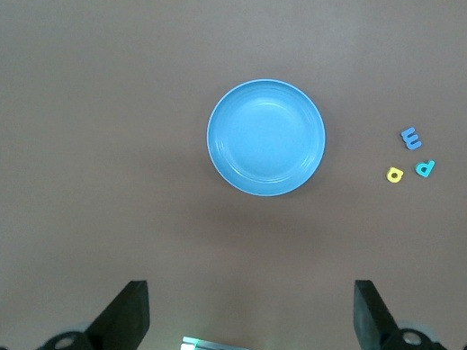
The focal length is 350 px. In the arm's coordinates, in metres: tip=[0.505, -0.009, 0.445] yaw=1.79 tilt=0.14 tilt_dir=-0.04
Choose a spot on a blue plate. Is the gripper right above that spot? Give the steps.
Blue plate: pixel (266, 133)
Going straight down, the gripper lands at: (277, 133)
Gap right in the picture ≈ -0.019 m
Gap up in the picture ≈ 0.001 m
Picture right, in the arm's axes = (cos(yaw), sin(yaw)) = (cos(1.79), sin(1.79)) = (-0.217, 0.976)
Picture up, in the arm's axes = (-sin(yaw), cos(yaw)) = (-0.976, -0.217)
Move = gap right * picture right + gap up * picture up = -0.019 * (-0.217, 0.976) + 0.001 * (-0.976, -0.217) = (0.003, -0.019) m
Goal = tip + move = (0.505, -0.009) + (0.003, -0.019) = (0.508, -0.028) m
Length of the move = sqrt(0.003^2 + (-0.019)^2) = 0.019 m
Lined up (within 0.02 m)? 0.019 < 0.02, so yes
